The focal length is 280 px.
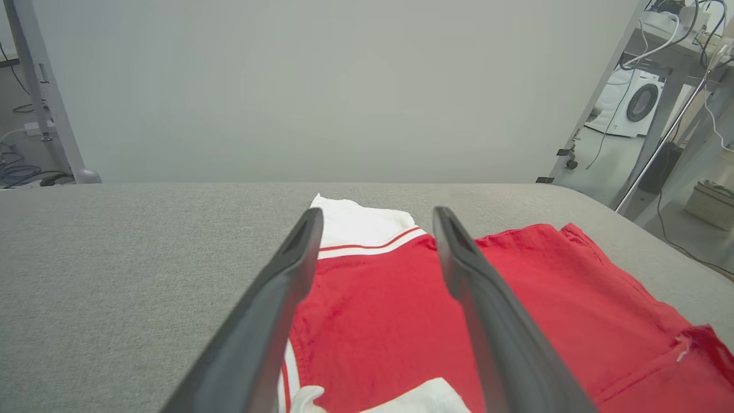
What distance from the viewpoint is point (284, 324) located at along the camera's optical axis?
7.1 centimetres

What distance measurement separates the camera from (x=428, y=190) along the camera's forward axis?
487mm

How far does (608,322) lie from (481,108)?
523 millimetres

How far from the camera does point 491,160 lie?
0.766 metres

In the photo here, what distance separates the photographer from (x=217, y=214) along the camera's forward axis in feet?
1.082

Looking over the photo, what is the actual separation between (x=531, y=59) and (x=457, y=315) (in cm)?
63.1

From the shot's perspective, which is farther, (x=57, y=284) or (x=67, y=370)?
(x=57, y=284)

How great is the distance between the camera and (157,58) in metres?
0.494

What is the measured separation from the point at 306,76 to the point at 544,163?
2.304ft

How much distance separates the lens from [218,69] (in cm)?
52.2

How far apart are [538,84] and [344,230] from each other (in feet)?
2.076

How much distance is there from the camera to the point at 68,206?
30.8 centimetres

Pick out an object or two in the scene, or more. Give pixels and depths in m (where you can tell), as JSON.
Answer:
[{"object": "washing machine", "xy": [631, 104]}, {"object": "garment", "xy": [389, 304], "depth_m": 0.255}]

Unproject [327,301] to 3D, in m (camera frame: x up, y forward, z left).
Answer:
(-0.093, 0.246, 0.036)

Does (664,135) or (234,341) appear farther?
(664,135)

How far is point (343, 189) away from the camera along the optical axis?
44.7 centimetres

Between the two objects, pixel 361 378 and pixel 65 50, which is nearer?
pixel 361 378

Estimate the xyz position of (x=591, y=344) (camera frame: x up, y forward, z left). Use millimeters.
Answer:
(-140, 255, -211)
